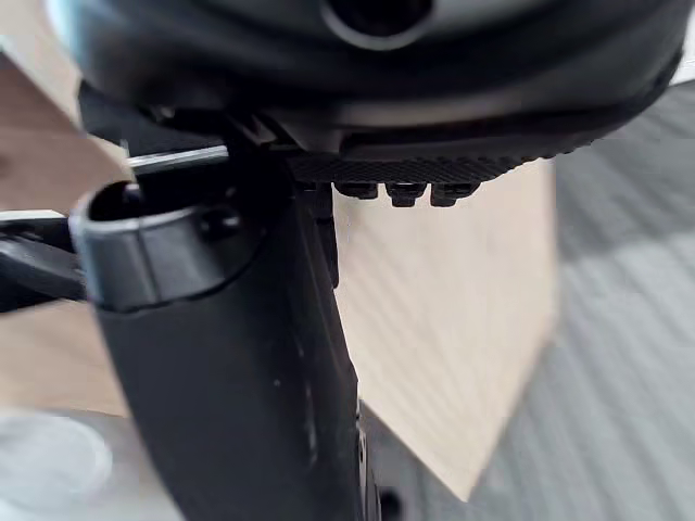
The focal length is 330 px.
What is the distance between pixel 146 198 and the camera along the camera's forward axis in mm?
54

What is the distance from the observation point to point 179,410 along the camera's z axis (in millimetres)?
54

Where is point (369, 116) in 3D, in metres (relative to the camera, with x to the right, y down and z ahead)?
(0.002, -0.023, 0.050)

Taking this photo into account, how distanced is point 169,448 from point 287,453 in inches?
0.78

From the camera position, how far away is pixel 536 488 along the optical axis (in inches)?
23.23

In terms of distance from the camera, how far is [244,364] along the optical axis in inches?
2.14

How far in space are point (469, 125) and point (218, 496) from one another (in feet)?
0.254

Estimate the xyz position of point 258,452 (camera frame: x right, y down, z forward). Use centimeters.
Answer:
(-1.7, 3.3, 5.8)

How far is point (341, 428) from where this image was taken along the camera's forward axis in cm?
7.5

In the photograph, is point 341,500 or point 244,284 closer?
point 244,284

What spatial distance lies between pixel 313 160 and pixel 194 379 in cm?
4.6

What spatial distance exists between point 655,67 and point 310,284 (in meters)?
0.067

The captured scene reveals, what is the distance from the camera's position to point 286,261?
59mm

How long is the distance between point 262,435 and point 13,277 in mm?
229

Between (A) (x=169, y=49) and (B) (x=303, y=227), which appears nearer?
(A) (x=169, y=49)

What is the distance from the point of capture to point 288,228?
62mm

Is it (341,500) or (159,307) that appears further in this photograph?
(341,500)

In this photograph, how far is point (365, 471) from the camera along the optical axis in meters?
0.097

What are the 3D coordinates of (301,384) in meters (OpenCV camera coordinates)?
(-0.010, 0.023, 0.062)

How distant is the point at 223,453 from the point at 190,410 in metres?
0.010

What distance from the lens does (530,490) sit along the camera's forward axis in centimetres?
59.3
